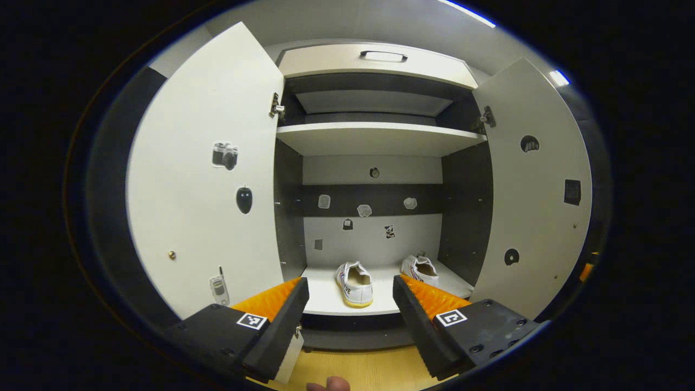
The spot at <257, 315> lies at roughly 7 cm from the camera.
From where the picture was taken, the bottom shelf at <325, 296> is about 38 cm away.
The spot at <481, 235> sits 33 cm from the camera.
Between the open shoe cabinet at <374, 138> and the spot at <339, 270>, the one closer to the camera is the open shoe cabinet at <374, 138>.
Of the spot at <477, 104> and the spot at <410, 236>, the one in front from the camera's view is the spot at <477, 104>.
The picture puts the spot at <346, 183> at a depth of 58 cm.
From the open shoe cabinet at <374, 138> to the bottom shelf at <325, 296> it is 46 cm.
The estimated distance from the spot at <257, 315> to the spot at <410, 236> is 59 cm.
